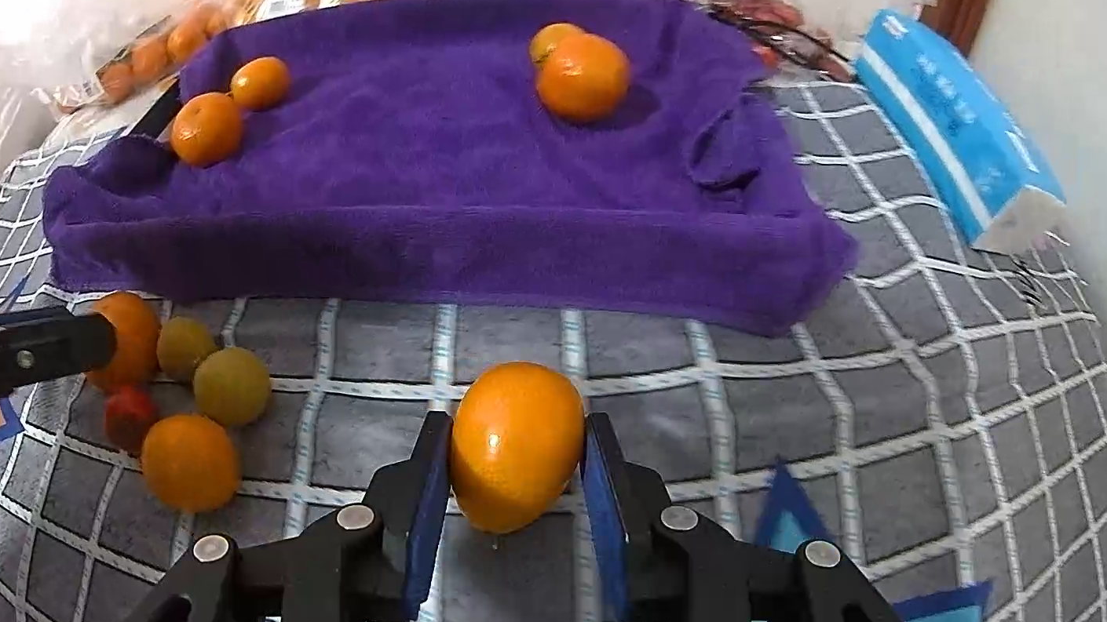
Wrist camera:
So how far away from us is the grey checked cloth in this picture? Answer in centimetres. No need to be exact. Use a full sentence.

Relative to the camera, the grey checked cloth sits at a depth of 13 centimeters.

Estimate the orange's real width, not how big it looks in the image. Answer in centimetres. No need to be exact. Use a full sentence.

The physical width of the orange comes out to 3 centimeters.

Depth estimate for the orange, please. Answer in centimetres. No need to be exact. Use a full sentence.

Relative to the camera, the orange sits at a depth of 10 centimeters.

